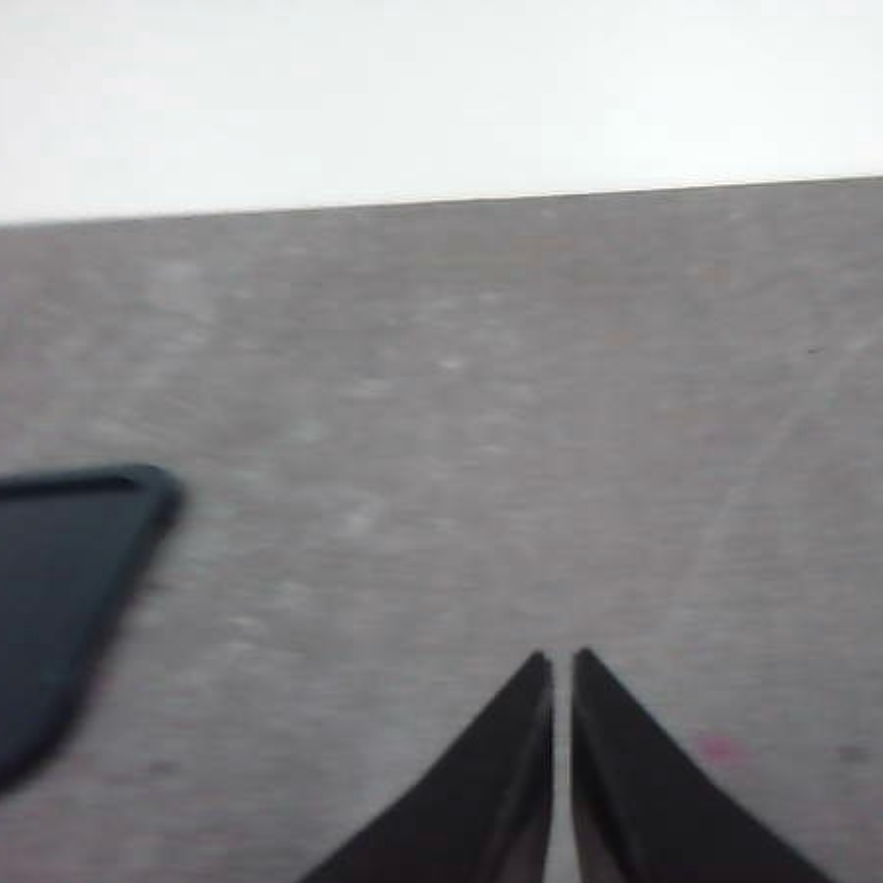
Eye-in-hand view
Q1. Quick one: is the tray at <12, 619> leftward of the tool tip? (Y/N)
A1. Y

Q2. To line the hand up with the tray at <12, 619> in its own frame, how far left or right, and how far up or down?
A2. left 18.8 cm, down 8.7 cm

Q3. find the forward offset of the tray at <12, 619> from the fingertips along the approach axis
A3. 16.2 cm

